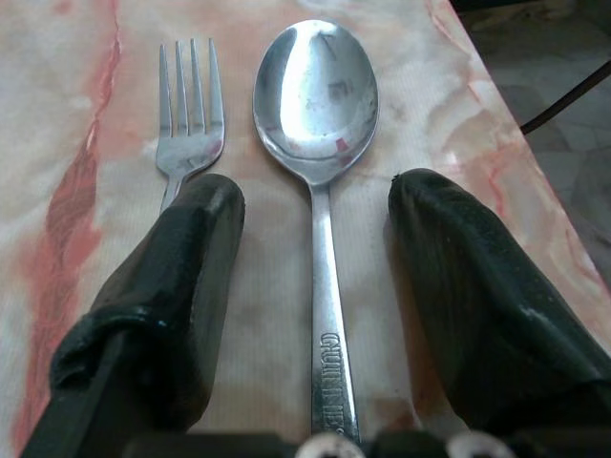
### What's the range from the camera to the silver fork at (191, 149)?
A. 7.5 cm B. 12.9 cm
B. 12.9 cm

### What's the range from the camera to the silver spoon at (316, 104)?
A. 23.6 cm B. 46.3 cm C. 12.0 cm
C. 12.0 cm

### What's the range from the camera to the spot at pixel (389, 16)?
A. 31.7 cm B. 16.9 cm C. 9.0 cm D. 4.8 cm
B. 16.9 cm

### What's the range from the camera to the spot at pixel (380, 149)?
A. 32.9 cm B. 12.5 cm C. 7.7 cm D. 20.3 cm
B. 12.5 cm

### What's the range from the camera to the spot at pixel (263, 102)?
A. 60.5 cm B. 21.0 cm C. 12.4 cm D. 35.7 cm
C. 12.4 cm

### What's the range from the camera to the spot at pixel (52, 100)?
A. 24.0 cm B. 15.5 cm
B. 15.5 cm

